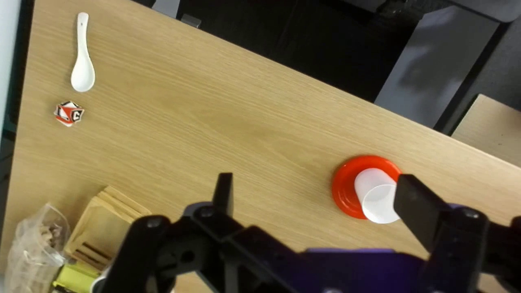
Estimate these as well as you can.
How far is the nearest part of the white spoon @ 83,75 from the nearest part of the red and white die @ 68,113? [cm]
2.5

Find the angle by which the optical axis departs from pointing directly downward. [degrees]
18

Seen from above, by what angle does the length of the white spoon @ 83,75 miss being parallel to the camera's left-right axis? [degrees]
74

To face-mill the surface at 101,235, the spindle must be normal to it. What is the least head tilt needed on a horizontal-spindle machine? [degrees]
88

